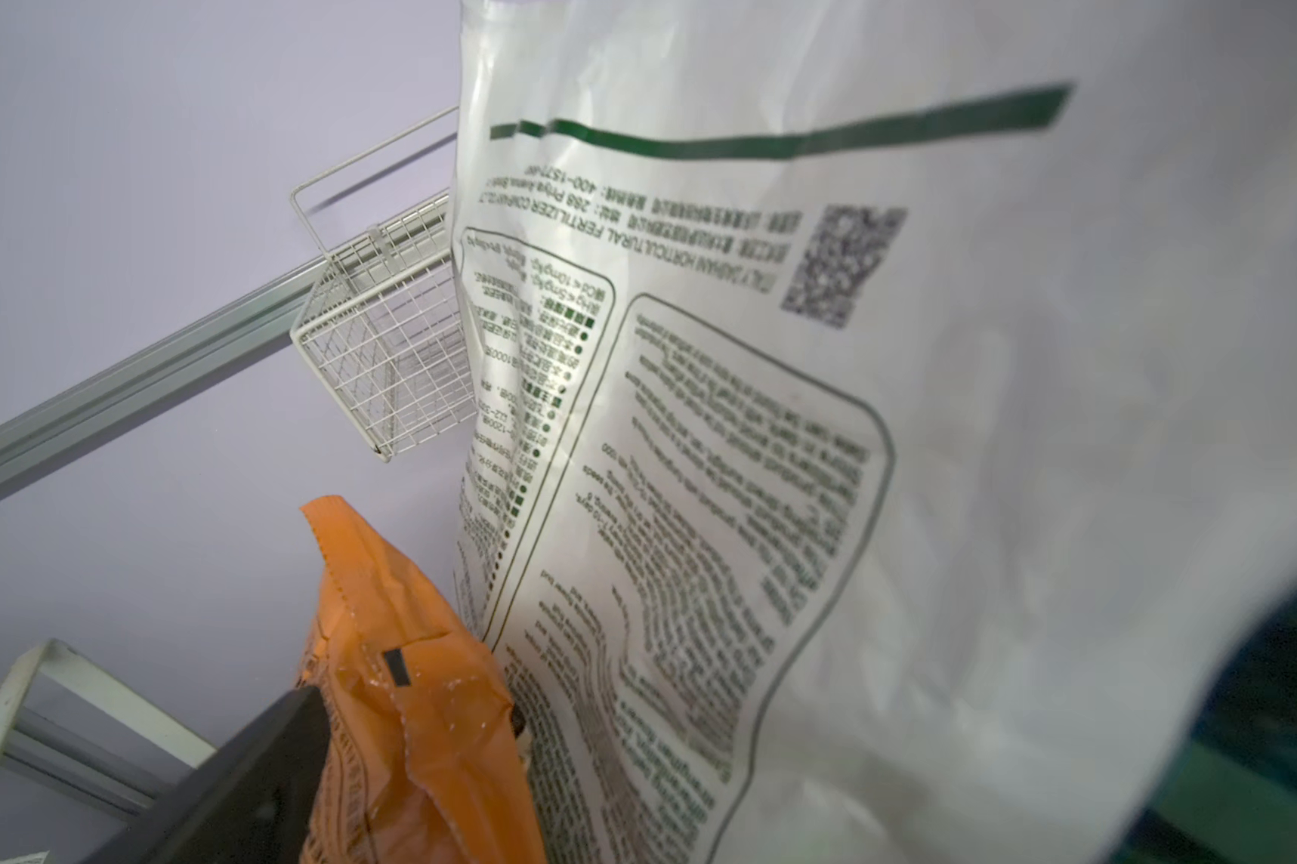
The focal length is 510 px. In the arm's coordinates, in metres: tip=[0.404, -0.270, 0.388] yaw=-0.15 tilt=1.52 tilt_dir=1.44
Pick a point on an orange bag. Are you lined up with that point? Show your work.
Orange bag: pixel (424, 817)
Going straight down, the gripper lands at: (604, 764)
Error right in the picture ≈ -0.039 m
Error up in the picture ≈ -0.004 m
Picture right, in the arm's axes = (cos(yaw), sin(yaw)) = (cos(-0.15), sin(-0.15)) = (0.989, -0.149)
Picture up, in the arm's axes = (-sin(yaw), cos(yaw)) = (0.149, 0.989)
Move = error right × picture right + error up × picture up = -0.039 × (0.989, -0.149) + (-0.004) × (0.149, 0.989) = (-0.039, 0.002) m
Target = tip + move = (0.404, -0.270) + (-0.039, 0.002) = (0.365, -0.268) m
Distance to move = √((-0.039)² + 0.002²) = 0.039 m
Lined up (within 0.02 m)? 0.039 ≥ 0.02, so no
